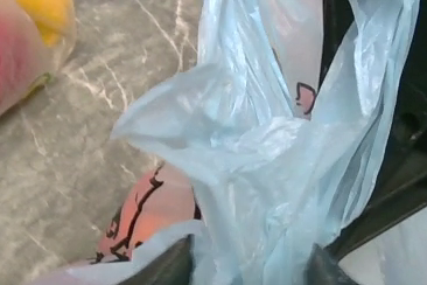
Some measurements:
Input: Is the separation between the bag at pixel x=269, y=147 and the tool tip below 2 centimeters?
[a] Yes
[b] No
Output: [b]
